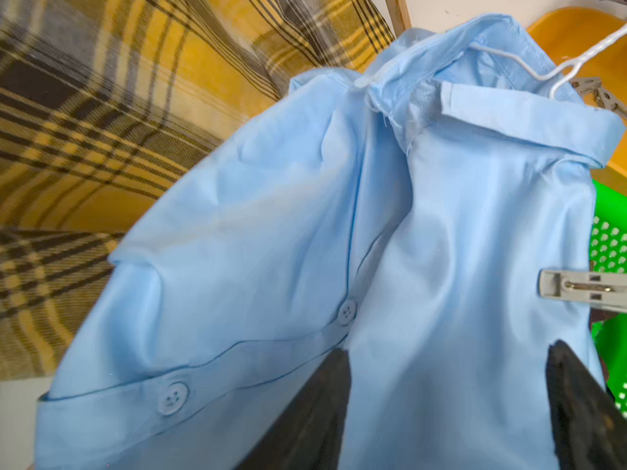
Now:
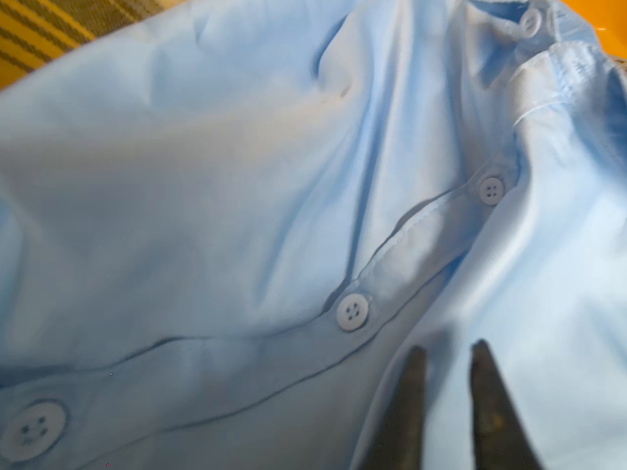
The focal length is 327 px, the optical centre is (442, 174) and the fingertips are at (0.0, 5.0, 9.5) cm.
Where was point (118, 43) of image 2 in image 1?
[197, 172]
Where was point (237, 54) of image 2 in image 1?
[265, 158]
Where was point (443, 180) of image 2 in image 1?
[401, 207]
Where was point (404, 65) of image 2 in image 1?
[369, 135]
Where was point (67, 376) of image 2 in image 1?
[186, 370]
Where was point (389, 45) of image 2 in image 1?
[364, 123]
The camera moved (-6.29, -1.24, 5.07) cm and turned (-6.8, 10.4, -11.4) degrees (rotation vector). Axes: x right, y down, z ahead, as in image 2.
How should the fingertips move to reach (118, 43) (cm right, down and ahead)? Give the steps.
In image 1: (197, 172)
Lens distortion: small
Corrected for the turn = (197, 172) rotated by (6.8, -10.4, 11.4) degrees = (93, 64)
Shift in x = 93 - 118 = -25 px
Pixels from centre = 93 - 442 = -349 px
Depth = (focal length * move right - pixels from centre * move ahead) / shift = (327 * (-6.29) - (-349) * 5.07) / (-25) = (-2056.83 - (-1769.43)) / (-25) = -287.4 / (-25) = 11.5 cm
Right of the camera ~ -11.5 cm
Down from the camera ~ -4.3 cm
From the fingertips = (right, down, depth) - fingertips = (-11.5, -4.3, 11.5) - (0.0, 5.0, 9.5) = (-11.5, -9.3, 2.0) cm
Between the fingers? no
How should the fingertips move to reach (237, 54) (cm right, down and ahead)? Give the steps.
In image 1: (265, 158)
Lens distortion: small
Corrected for the turn = (265, 158) rotated by (6.8, -10.4, 11.4) degrees = (186, 68)
Shift in x = 186 - 237 = -51 px
Pixels from centre = 186 - 442 = -256 px
Depth = (focal length * move right - pixels from centre * move ahead) / shift = (327 * (-6.29) - (-256) * 5.07) / (-51) = (-2056.83 - (-1297.92)) / (-51) = -758.91 / (-51) = 14.9 cm
Right of the camera ~ -9.4 cm
Down from the camera ~ -5.1 cm
From the fingertips = (right, down, depth) - fingertips = (-9.4, -5.1, 14.9) - (0.0, 5.0, 9.5) = (-9.4, -10.1, 5.4) cm
Between the fingers? no
